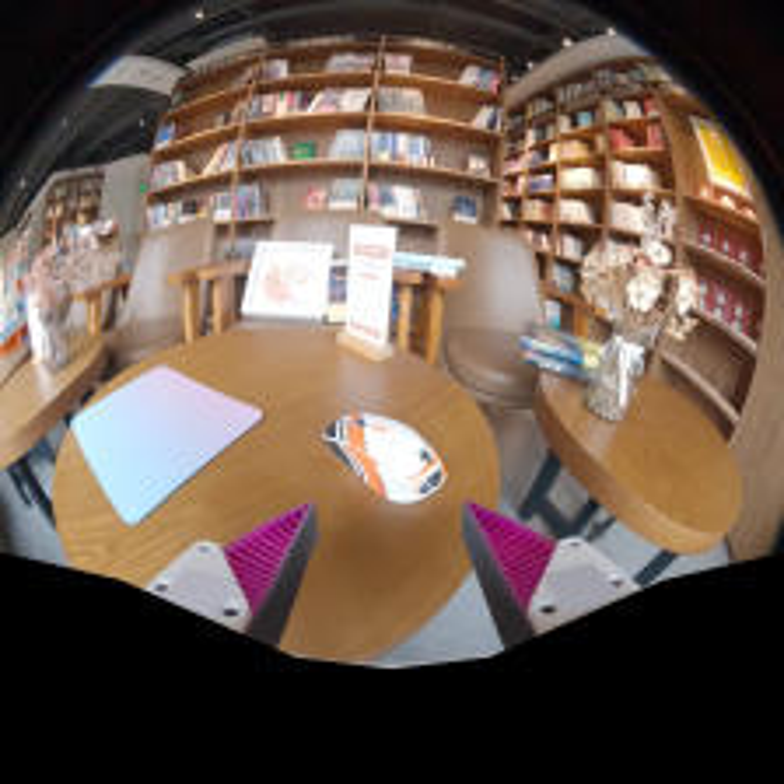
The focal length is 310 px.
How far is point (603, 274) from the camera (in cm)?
32.1
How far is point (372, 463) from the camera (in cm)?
25.8
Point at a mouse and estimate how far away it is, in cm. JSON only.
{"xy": [386, 456], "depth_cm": 25.6}
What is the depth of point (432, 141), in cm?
158.1
